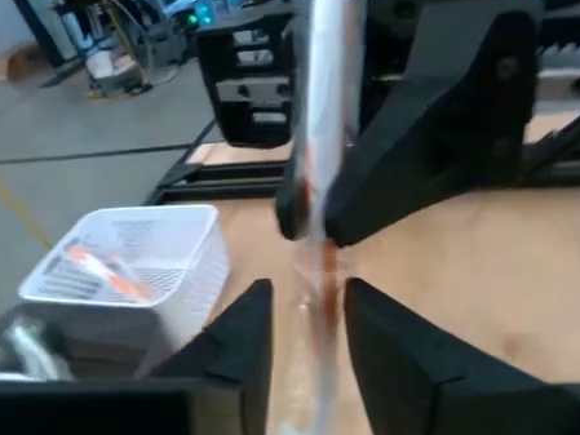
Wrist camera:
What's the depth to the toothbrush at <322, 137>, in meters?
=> 0.10 metres
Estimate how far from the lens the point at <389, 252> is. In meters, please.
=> 0.47 metres
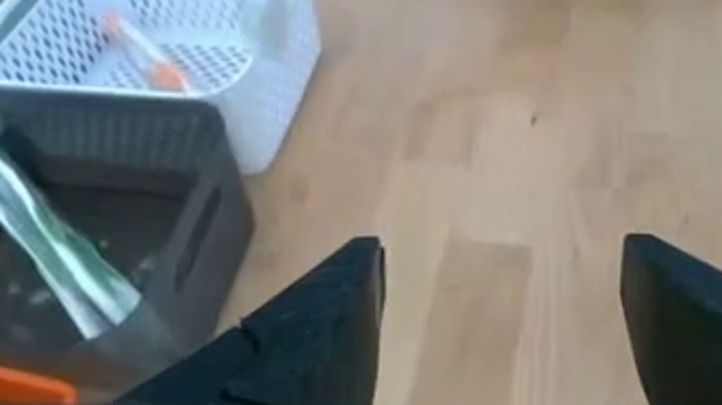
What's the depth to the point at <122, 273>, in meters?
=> 0.43 metres
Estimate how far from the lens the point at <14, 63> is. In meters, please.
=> 0.47 metres
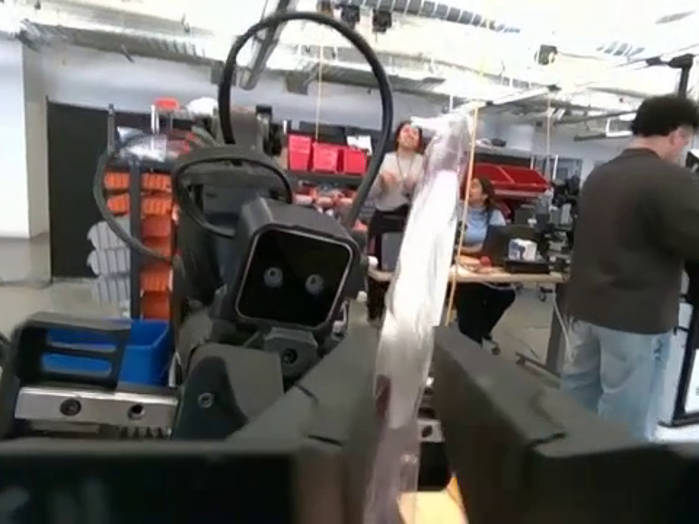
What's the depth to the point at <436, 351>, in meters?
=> 0.09 metres
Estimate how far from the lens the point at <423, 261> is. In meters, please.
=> 0.09 metres
